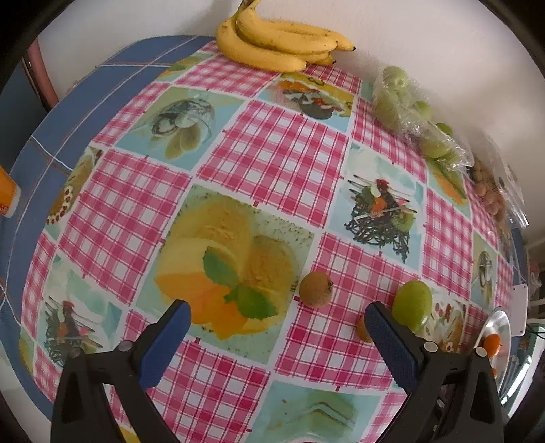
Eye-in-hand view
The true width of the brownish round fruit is twenty-five millimetres.
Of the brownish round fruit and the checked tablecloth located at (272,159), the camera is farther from the checked tablecloth.
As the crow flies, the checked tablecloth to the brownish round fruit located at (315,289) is one hundred twenty-three millimetres.
